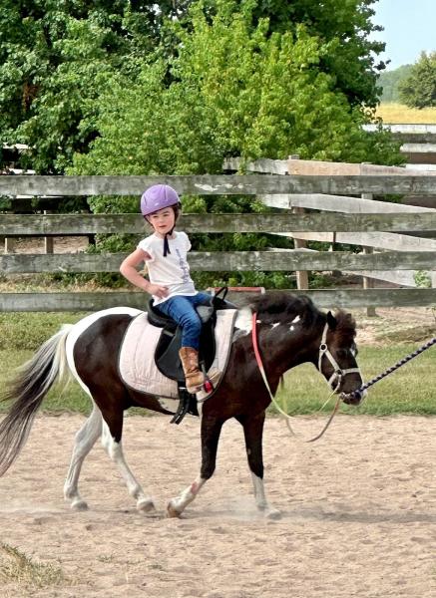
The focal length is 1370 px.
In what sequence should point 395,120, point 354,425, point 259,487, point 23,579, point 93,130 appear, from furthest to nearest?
point 395,120
point 93,130
point 354,425
point 259,487
point 23,579

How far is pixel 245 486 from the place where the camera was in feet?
28.6

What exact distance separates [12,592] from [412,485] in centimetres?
336

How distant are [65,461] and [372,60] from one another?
15.3 meters

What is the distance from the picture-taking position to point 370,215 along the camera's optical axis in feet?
43.8

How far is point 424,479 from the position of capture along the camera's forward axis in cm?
886

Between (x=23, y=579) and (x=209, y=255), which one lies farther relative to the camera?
(x=209, y=255)

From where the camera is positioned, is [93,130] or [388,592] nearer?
[388,592]

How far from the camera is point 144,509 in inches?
312

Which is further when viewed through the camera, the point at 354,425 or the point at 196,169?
the point at 196,169

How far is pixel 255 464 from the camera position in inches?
310

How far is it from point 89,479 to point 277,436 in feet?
6.35

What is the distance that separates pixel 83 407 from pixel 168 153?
6.27 metres

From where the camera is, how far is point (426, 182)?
1392 cm

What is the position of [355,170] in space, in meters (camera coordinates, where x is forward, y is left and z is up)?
(15.87, -1.59, 1.48)

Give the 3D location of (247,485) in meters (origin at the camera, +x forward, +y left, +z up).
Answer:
(8.73, -0.19, -1.19)

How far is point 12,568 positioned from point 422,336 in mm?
8092

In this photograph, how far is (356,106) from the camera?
69.2 ft

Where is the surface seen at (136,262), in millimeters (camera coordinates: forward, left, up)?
(7766, 462, 206)

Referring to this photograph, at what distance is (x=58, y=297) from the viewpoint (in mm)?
13117

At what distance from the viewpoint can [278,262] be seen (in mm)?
13367

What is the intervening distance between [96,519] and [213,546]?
0.94m

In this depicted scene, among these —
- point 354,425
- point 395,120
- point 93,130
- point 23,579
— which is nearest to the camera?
point 23,579
